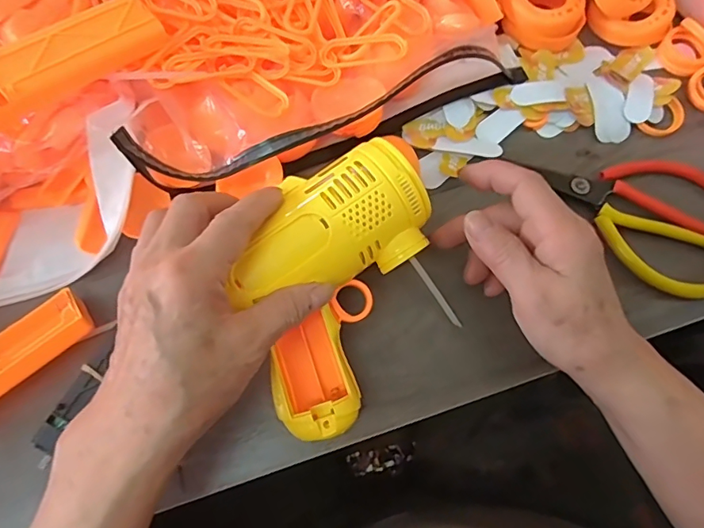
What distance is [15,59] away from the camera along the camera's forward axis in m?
0.250

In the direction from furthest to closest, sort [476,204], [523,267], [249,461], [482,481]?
[482,481]
[476,204]
[249,461]
[523,267]

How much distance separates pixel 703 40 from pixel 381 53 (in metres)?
0.233

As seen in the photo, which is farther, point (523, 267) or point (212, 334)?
point (523, 267)

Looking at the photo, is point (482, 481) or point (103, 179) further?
point (482, 481)

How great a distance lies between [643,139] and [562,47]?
0.089m

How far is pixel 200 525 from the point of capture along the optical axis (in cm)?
40.2

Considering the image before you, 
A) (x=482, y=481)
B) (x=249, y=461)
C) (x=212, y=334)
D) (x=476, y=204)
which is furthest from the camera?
(x=482, y=481)

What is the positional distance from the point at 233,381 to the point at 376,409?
0.359ft

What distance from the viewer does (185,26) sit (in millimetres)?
303

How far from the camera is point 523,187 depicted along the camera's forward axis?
0.255 meters

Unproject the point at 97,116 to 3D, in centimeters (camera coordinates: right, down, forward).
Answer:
(-14.9, -8.6, 28.7)

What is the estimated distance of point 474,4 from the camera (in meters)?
0.343

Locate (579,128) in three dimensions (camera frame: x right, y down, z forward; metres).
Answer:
(0.159, -0.095, 0.344)

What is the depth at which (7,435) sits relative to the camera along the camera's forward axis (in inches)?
10.88

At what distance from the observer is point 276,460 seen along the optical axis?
11.08 inches

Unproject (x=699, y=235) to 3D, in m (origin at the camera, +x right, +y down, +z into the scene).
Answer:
(0.222, -0.019, 0.313)

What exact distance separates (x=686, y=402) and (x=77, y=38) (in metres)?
0.371

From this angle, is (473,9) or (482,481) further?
(482,481)

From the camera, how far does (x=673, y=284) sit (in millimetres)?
305

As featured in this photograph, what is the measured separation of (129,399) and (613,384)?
0.223 meters

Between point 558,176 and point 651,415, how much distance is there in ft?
0.512

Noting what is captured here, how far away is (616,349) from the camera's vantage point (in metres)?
0.239
